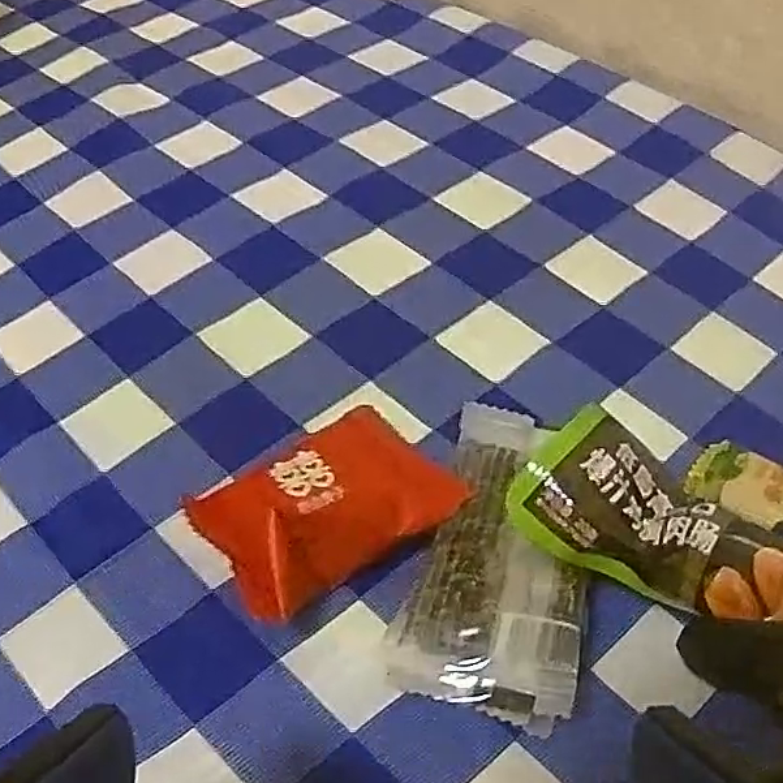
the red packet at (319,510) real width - 3.6 centimetres
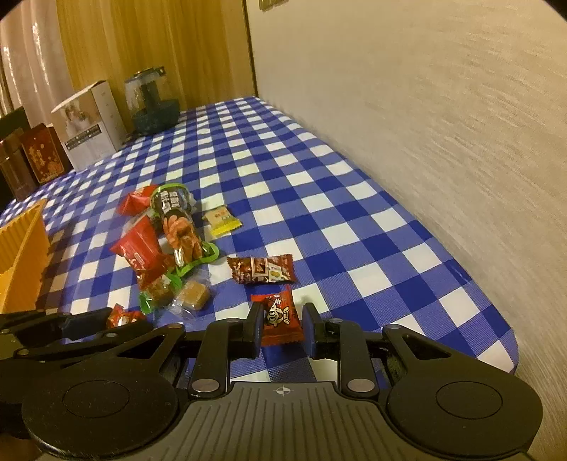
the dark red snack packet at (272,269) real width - 1.9 centimetres
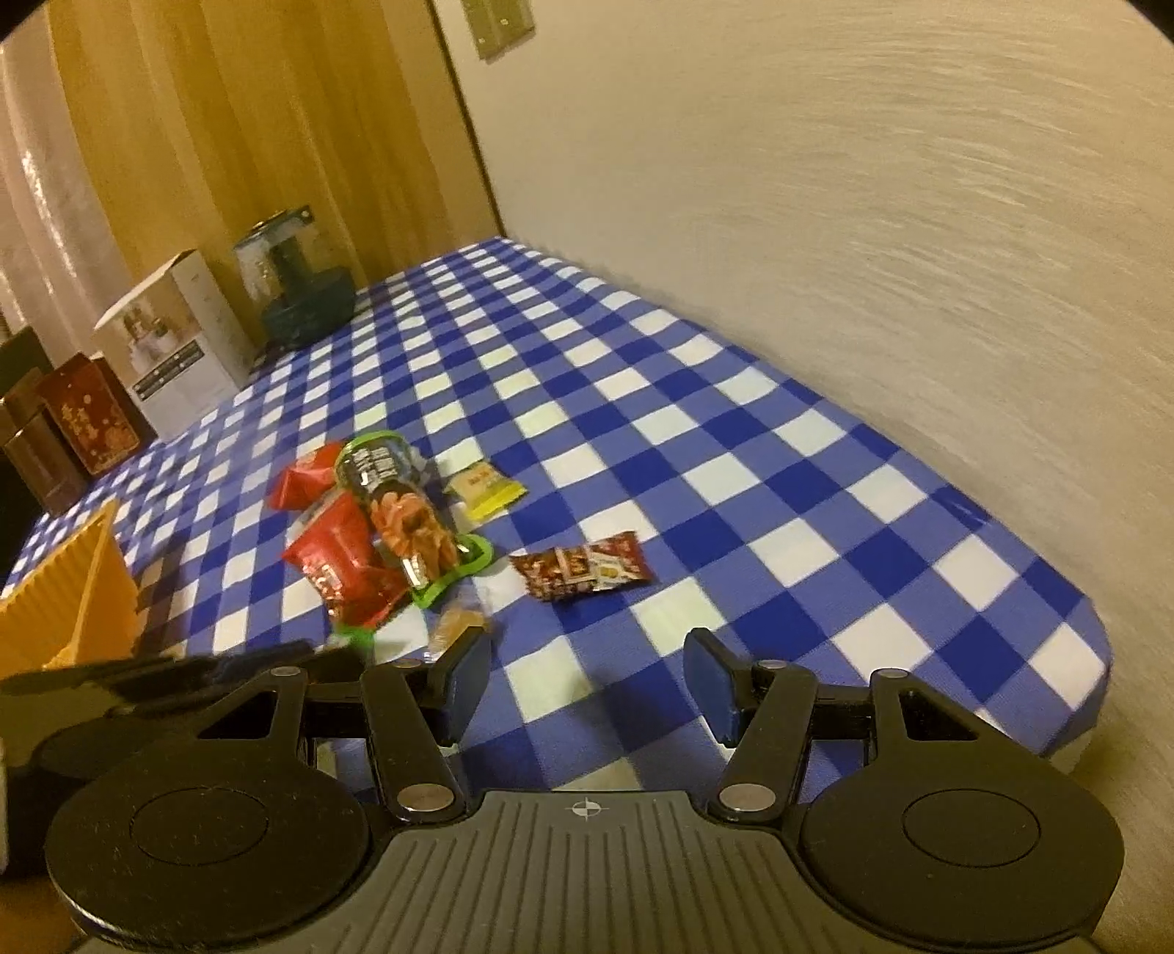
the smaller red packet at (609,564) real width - 2.0 centimetres
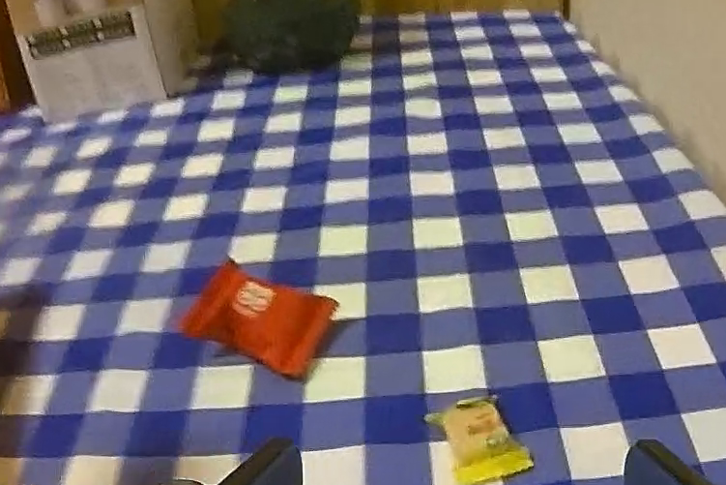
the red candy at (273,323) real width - 3.7 centimetres
